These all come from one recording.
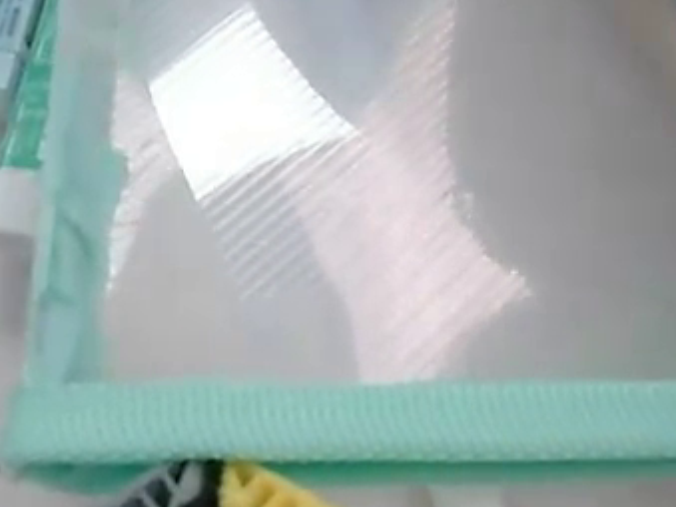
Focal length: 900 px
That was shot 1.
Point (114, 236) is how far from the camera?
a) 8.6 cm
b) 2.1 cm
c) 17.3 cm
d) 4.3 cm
c)

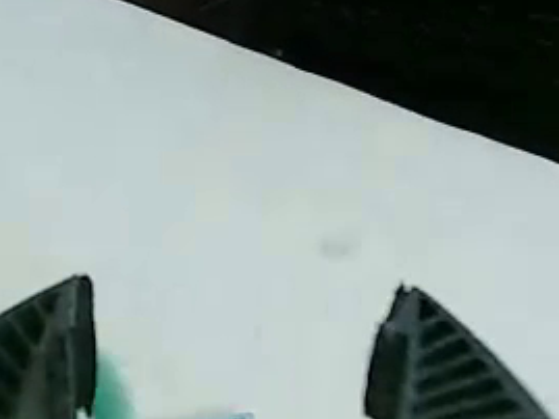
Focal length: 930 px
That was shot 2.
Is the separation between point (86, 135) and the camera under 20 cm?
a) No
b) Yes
a)

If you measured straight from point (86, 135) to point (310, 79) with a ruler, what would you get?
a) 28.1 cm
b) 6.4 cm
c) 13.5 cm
c)

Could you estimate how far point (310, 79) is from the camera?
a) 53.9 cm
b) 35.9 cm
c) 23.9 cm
a)

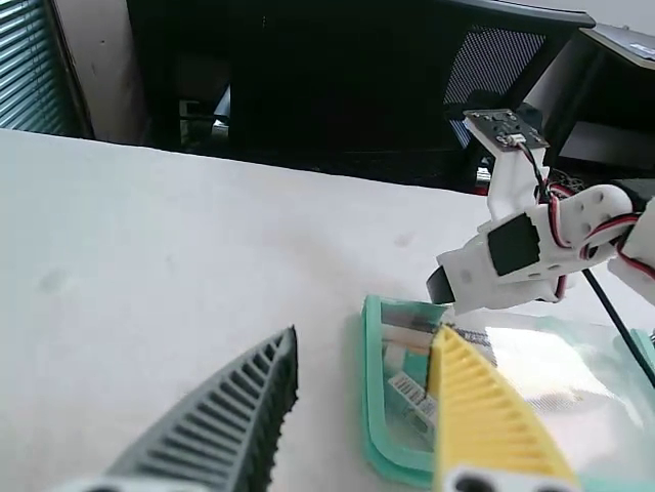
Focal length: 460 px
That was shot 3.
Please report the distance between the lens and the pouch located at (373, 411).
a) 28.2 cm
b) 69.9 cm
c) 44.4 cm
a)

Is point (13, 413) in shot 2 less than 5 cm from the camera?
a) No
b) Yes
a)

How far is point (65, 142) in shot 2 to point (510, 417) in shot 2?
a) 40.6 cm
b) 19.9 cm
a)

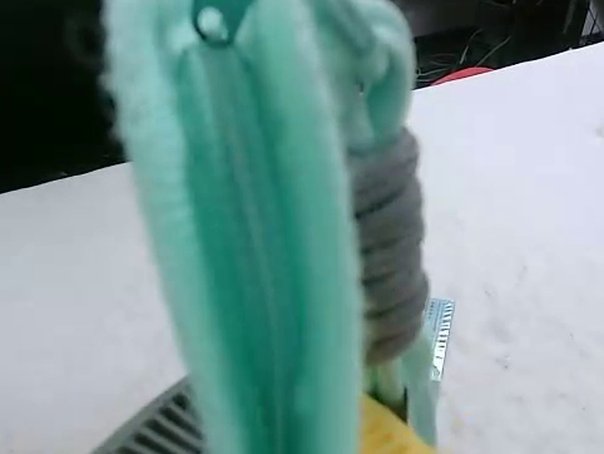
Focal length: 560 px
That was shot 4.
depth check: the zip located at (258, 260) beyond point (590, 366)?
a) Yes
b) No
b)

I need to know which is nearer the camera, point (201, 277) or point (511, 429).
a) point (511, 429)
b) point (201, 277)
b)

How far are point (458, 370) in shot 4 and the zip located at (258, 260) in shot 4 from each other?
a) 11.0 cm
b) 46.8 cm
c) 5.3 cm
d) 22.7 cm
d)

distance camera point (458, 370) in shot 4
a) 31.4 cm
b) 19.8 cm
a)

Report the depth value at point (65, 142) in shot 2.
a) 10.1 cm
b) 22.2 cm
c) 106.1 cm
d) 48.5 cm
d)

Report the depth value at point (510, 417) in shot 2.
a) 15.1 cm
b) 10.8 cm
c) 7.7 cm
b)

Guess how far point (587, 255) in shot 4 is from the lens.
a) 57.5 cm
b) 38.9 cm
b)

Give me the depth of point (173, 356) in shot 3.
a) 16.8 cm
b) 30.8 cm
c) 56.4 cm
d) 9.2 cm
b)

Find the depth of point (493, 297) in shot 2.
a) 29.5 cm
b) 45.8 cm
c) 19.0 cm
b)

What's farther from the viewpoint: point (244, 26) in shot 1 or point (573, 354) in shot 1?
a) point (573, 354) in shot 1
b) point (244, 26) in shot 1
b)

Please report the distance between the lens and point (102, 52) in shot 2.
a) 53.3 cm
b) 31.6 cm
a)

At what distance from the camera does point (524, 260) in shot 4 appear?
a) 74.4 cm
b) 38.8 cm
b)

